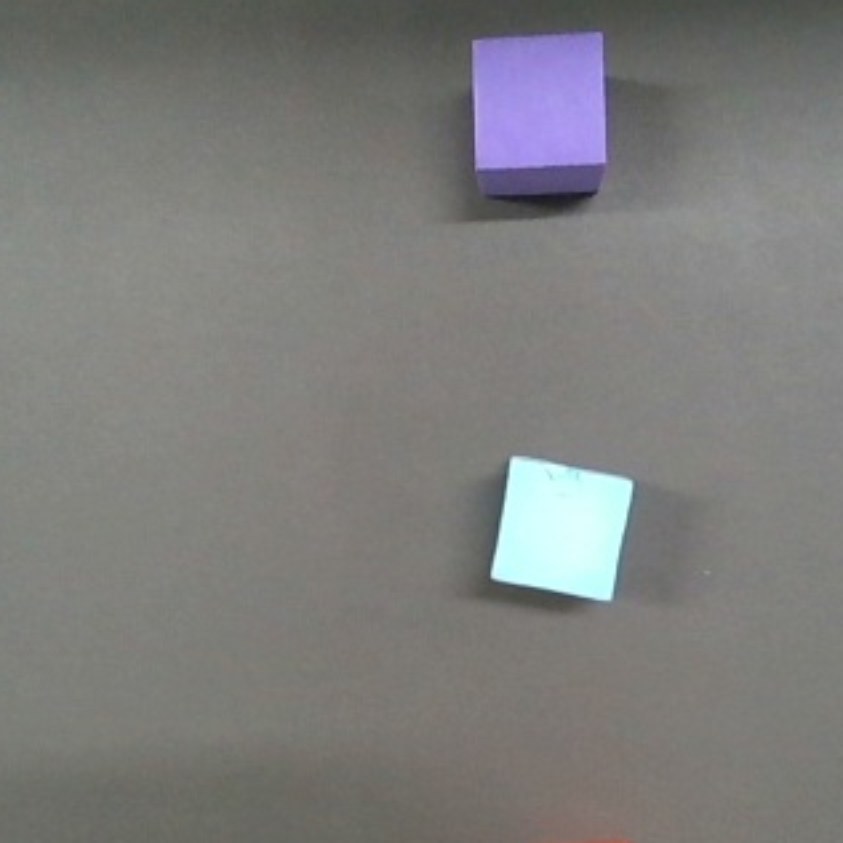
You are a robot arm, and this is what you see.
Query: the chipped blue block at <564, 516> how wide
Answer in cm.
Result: 6.0 cm
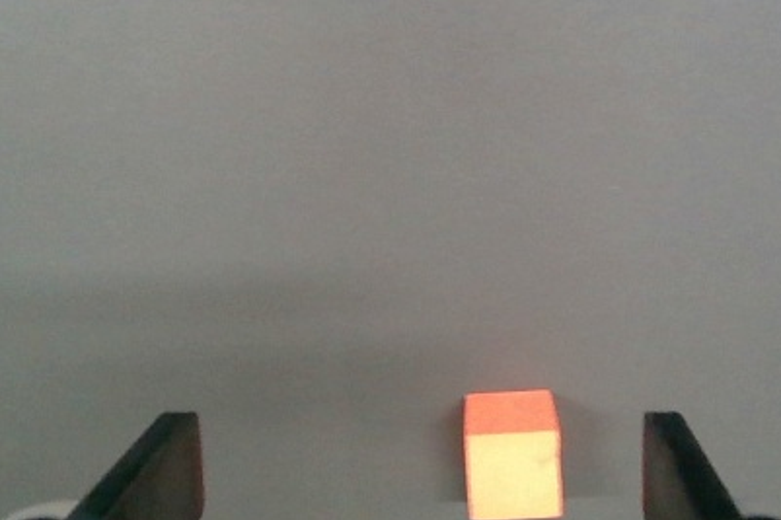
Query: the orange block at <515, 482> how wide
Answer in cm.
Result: 6.2 cm
